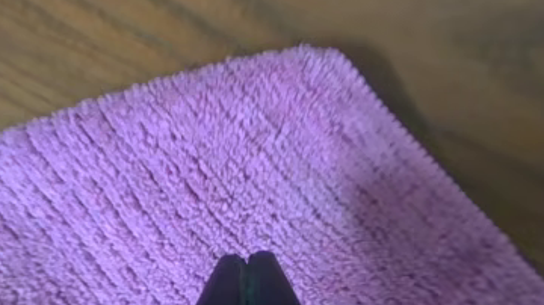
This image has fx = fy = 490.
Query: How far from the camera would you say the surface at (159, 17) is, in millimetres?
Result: Estimated at 163 millimetres.
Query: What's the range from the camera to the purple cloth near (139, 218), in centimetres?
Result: Somewhere near 14.8 centimetres.
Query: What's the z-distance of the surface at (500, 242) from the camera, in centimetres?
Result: It's 14.4 centimetres away.
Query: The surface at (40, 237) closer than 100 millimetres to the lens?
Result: No.
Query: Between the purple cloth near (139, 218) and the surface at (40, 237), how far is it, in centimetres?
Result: Just about 3.2 centimetres.
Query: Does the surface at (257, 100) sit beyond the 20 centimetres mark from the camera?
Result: No.
